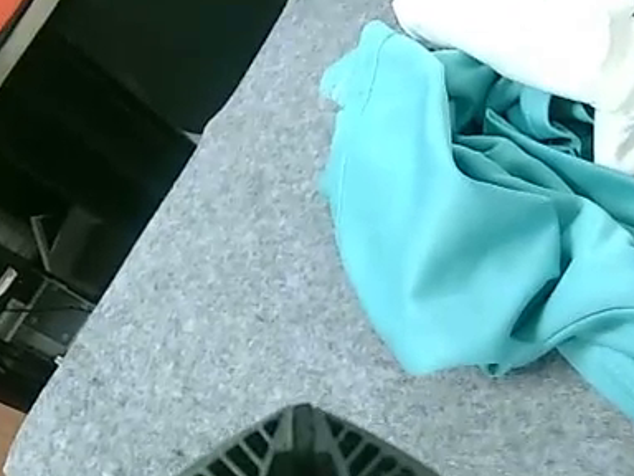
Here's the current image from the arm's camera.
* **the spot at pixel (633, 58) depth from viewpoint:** 27.1 centimeters.
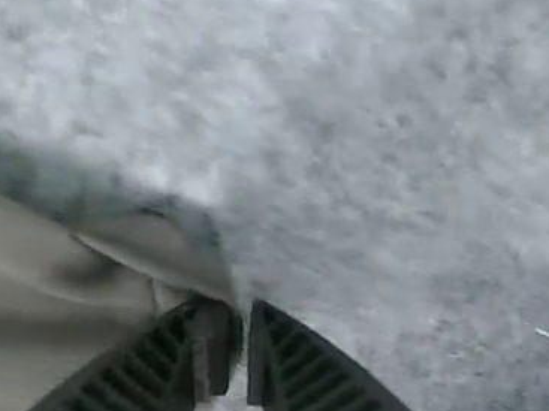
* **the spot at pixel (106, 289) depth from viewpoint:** 12.6 centimeters.
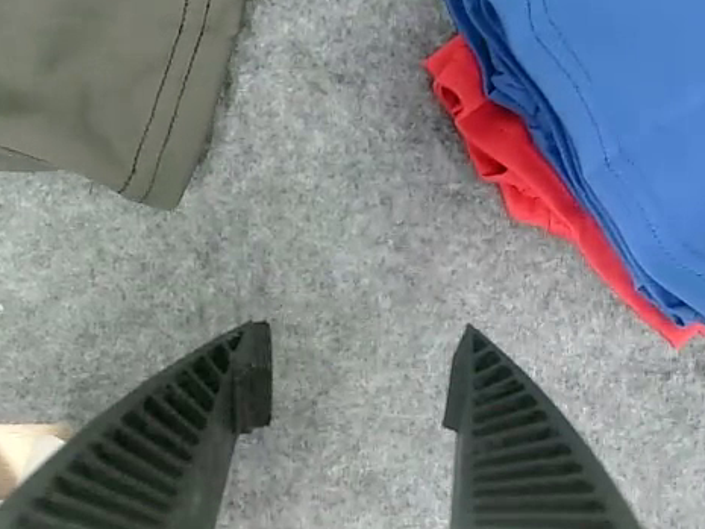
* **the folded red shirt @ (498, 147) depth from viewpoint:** 23.6 centimeters.
